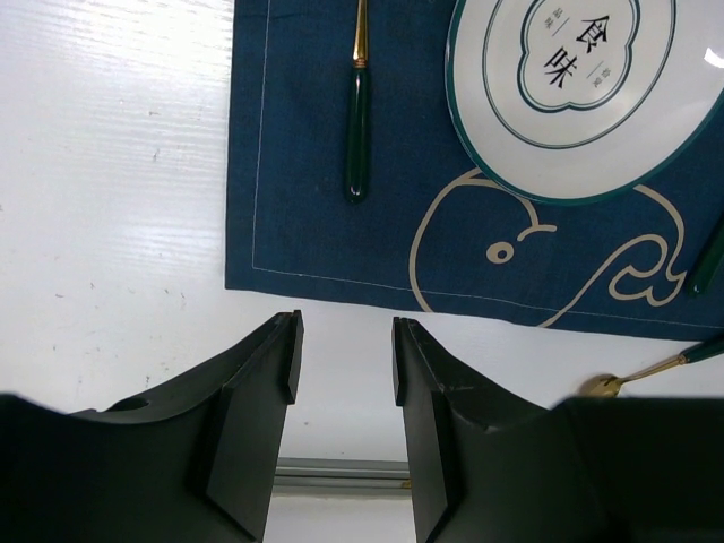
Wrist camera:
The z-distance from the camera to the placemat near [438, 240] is 31.9 centimetres.
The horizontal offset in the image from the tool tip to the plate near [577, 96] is 14.0 centimetres to the right.
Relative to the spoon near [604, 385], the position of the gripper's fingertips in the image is higher.
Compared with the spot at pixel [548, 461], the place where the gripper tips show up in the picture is higher.
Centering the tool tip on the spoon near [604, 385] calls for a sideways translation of 22.6 centimetres to the right.
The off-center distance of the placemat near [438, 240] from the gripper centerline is 5.9 centimetres to the right.
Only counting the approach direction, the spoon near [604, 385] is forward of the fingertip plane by 9.8 centimetres.
